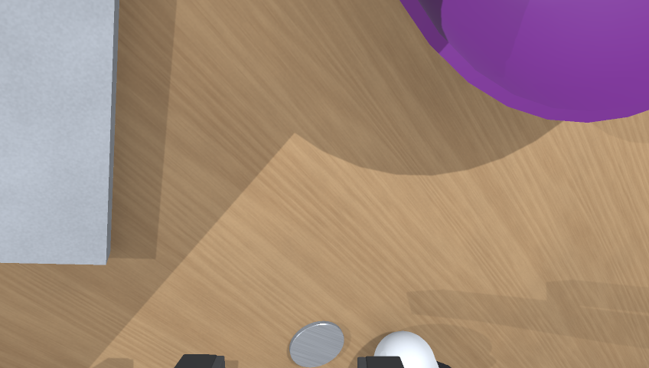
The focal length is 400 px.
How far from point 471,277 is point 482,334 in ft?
0.125

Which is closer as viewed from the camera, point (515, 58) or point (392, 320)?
point (515, 58)

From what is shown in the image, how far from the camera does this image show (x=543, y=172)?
0.162m

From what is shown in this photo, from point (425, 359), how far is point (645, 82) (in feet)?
0.386

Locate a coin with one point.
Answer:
(316, 343)

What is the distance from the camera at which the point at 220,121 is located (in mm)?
118

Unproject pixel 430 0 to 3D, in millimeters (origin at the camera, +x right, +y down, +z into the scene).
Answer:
(25, -44, 96)

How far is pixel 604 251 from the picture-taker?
0.194 meters

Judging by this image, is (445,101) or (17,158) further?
(445,101)

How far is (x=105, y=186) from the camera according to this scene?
0.110m

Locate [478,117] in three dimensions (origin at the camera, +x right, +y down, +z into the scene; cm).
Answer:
(5.5, -2.4, 14.3)

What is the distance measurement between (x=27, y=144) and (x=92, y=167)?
0.050 ft

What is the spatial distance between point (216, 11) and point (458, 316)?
0.518ft

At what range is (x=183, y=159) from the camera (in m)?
0.120

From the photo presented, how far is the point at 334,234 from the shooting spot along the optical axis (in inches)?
5.74

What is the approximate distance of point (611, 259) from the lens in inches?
7.80

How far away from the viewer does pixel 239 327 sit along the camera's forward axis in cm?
15.0

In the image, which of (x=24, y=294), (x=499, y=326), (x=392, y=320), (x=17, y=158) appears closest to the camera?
(x=17, y=158)
